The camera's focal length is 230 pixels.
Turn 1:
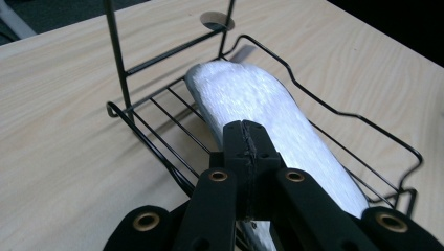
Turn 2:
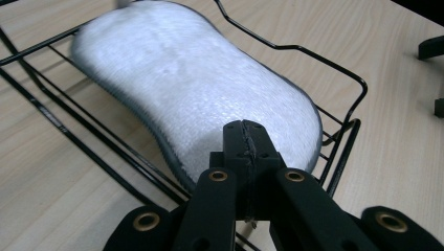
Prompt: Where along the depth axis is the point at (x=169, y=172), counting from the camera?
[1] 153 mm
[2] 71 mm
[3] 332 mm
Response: 1

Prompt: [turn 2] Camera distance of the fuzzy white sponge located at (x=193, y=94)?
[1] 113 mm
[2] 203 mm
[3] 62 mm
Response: 1

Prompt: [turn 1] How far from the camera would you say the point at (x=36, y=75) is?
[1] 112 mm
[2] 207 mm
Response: 2

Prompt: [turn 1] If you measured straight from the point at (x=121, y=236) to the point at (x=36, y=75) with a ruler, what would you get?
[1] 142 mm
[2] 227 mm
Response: 2

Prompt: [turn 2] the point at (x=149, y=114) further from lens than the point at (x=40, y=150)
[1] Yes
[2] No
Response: 2

